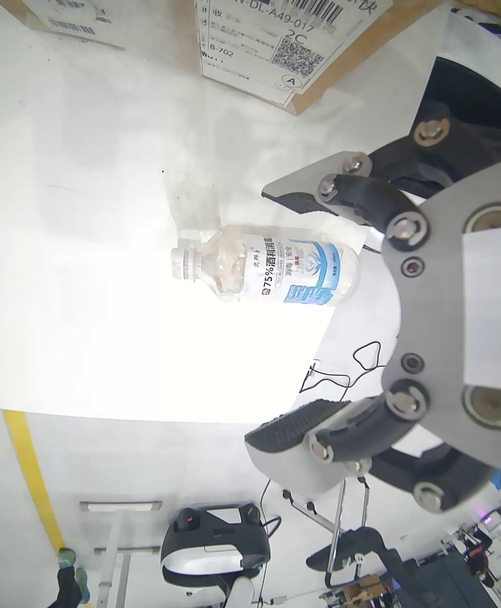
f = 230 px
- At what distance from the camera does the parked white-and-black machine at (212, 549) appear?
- 125.0 cm
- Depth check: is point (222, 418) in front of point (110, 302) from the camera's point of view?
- no
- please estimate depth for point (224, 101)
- 19.0 cm
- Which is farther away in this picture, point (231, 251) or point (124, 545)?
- point (124, 545)
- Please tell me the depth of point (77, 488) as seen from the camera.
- 119.8 cm
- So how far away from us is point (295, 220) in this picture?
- 24.6 cm
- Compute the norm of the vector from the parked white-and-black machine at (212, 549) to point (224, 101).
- 192.4 cm
